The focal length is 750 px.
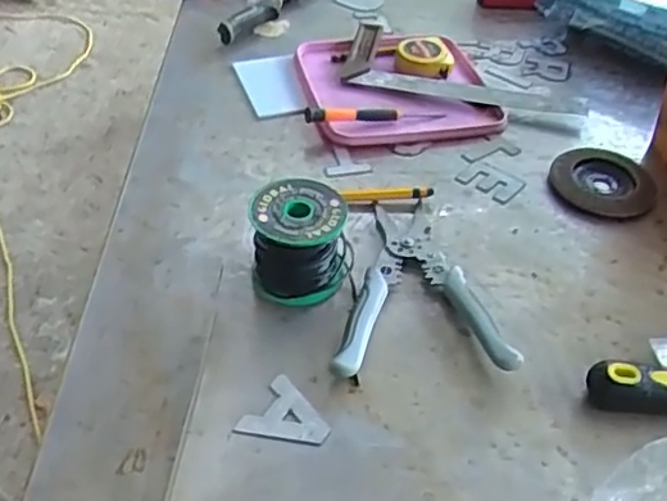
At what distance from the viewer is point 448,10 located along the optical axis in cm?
102.9

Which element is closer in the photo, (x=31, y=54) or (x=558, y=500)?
(x=558, y=500)

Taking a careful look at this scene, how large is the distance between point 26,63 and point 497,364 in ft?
6.694

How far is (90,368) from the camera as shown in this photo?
1.690 ft

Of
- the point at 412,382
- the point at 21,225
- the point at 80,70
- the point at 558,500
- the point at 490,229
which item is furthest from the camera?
the point at 80,70

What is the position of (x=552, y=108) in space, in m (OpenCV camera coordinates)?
(0.231, -0.150, 0.784)

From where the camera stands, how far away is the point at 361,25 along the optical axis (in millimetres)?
905

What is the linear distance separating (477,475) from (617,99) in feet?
1.830

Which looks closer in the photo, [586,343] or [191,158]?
[586,343]

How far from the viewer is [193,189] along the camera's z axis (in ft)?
2.213

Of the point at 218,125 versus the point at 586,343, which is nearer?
the point at 586,343

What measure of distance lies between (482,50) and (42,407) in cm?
99.7

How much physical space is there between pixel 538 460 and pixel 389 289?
167 millimetres

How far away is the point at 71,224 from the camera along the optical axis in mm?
1724

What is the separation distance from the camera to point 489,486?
462 millimetres

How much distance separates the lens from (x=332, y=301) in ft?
1.862

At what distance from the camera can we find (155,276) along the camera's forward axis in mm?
580

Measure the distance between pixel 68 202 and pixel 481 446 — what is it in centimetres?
151.4

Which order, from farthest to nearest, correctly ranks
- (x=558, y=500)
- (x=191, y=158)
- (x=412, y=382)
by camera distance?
(x=191, y=158) → (x=412, y=382) → (x=558, y=500)

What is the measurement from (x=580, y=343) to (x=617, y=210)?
172 millimetres

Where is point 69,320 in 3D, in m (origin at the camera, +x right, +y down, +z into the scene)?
(-0.538, 0.143, 1.554)

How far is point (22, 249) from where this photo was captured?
1679mm

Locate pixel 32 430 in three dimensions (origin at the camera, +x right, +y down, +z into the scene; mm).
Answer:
(-531, 319, 1347)
